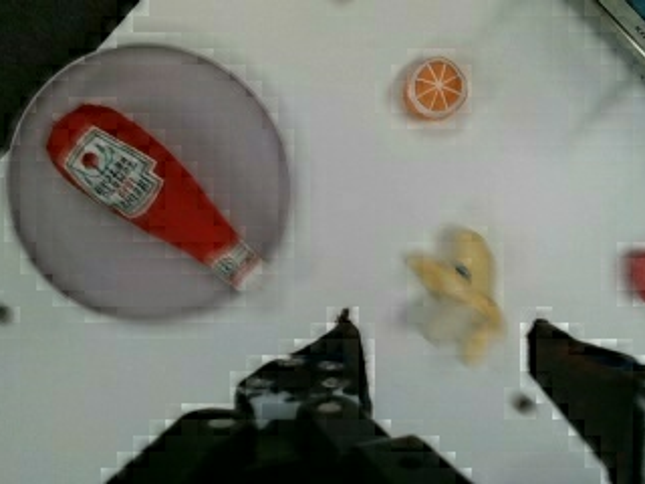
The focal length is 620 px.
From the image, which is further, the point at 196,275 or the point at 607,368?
the point at 196,275

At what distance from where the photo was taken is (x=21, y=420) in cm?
56.2

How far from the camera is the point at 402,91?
0.566 meters

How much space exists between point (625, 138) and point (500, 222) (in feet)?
0.458

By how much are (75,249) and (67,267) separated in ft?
0.057

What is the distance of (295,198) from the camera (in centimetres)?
55.8

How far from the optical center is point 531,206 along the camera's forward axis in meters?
0.567

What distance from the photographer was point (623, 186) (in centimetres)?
56.9

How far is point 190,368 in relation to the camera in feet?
1.847

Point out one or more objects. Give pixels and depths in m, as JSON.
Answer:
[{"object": "banana", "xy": [462, 289], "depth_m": 0.562}]

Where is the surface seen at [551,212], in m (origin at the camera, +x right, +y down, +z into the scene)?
(0.209, -0.027, 0.568)

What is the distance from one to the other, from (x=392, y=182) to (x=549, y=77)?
0.174 m

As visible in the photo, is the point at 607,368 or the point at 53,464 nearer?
the point at 607,368

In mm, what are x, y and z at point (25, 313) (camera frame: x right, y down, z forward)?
(-267, 64, 563)

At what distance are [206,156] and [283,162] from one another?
71mm

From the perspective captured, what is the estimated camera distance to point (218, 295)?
0.565 m

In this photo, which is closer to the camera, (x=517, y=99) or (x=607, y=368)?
(x=607, y=368)

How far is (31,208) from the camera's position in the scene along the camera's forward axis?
1.823 ft
